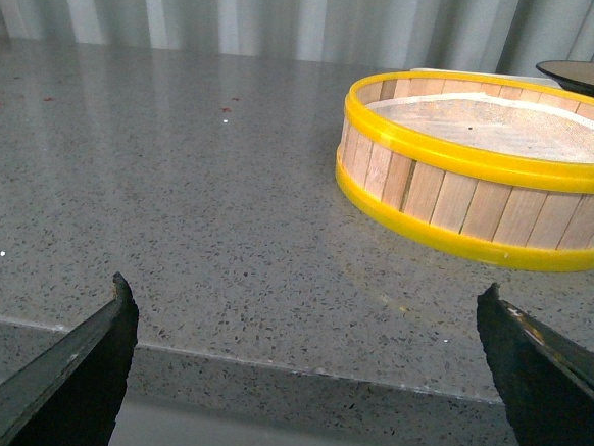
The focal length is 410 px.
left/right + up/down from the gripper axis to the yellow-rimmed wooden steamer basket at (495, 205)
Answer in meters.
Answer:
right 0.118 m, down 0.035 m
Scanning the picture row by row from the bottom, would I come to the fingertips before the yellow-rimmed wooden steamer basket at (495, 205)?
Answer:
yes
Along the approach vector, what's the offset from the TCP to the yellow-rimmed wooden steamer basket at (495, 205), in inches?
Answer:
approx. 4.8 in
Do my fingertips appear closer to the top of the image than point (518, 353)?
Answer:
yes
